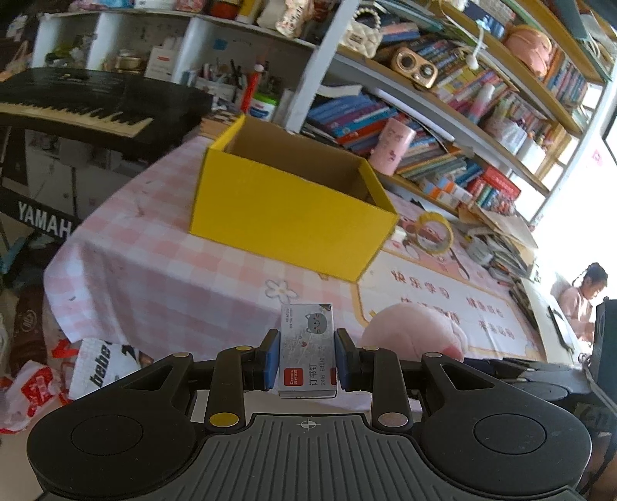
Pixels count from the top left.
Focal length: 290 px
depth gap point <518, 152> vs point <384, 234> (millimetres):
364
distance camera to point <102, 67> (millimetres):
647
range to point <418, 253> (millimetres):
576
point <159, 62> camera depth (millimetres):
653
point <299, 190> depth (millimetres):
305
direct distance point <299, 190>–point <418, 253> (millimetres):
366
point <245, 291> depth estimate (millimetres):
308
